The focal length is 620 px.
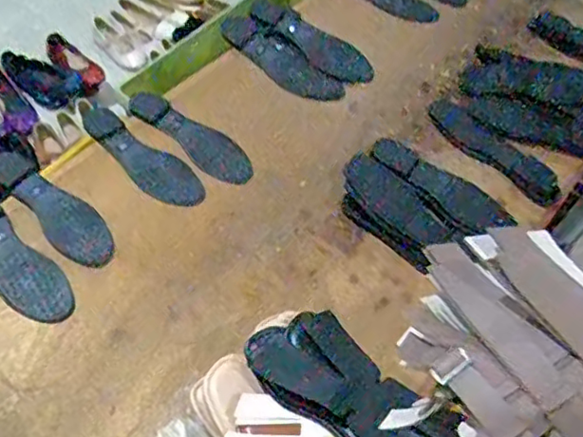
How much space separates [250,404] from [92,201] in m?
0.441

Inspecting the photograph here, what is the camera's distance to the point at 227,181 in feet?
3.283

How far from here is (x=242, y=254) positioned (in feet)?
3.026

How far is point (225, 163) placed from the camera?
102.0 cm

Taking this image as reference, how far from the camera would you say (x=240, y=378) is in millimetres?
697

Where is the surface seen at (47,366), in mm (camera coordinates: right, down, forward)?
(-311, 188, 787)

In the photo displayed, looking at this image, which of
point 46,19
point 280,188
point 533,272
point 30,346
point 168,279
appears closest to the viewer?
point 533,272

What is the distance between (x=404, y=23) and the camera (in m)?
1.370

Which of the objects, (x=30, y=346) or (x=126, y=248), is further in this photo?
(x=126, y=248)

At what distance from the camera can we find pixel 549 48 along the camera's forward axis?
1.258 meters

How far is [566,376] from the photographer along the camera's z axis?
0.464 m

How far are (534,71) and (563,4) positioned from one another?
0.771 ft

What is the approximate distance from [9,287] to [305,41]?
69.4 centimetres

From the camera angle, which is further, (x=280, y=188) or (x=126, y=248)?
(x=280, y=188)

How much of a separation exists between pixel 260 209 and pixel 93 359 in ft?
1.097

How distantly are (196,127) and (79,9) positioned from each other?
1298 mm

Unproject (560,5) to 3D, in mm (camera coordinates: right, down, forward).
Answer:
(605, -479, 1389)

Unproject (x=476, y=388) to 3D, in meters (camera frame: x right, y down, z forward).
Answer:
(0.142, 0.130, 0.475)

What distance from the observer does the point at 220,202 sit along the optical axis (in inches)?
38.14

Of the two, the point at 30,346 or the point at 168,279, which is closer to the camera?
the point at 30,346

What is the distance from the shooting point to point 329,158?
105.5 cm

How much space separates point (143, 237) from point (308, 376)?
372 mm

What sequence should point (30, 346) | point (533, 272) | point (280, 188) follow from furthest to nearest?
1. point (280, 188)
2. point (30, 346)
3. point (533, 272)
